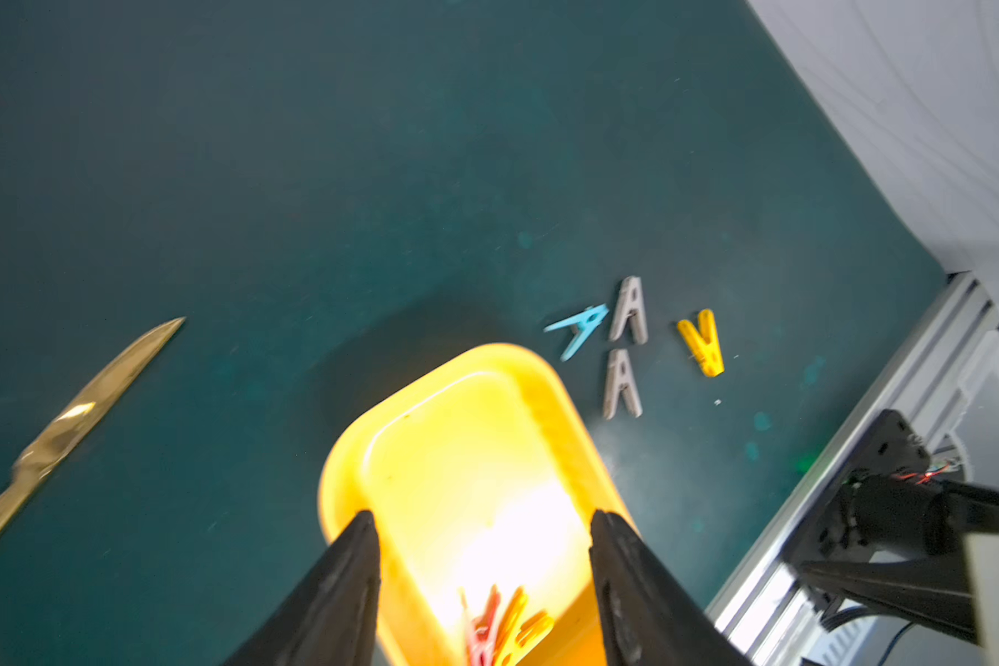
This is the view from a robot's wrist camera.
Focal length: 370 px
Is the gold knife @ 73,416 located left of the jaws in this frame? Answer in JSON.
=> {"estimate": true}
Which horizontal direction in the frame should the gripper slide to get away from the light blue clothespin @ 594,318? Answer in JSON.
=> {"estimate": "left"}
